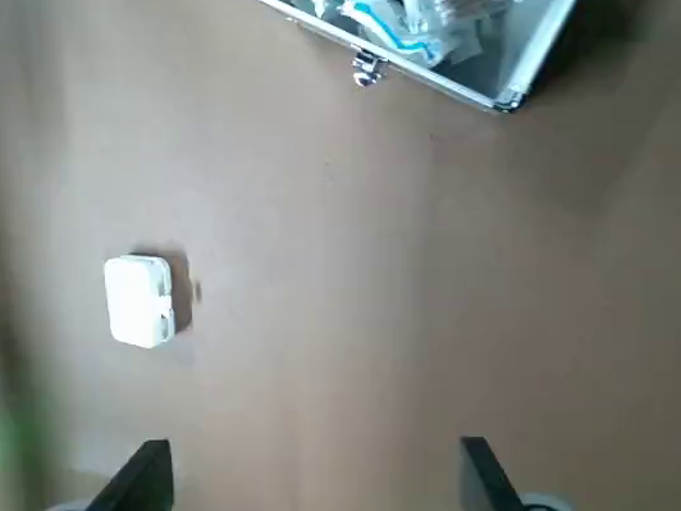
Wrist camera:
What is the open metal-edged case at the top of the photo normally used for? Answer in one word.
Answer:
Storage
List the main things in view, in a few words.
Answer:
White box, metal-edged case, clear plastic bags, gripper fingers
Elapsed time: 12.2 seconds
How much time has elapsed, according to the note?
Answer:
The elapsed time is 12.2 seconds.
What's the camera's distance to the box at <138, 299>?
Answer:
The distance from the camera to the box at <138, 299> is 23.5 in.
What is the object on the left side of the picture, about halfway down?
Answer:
It is a small white box with rounded corners.
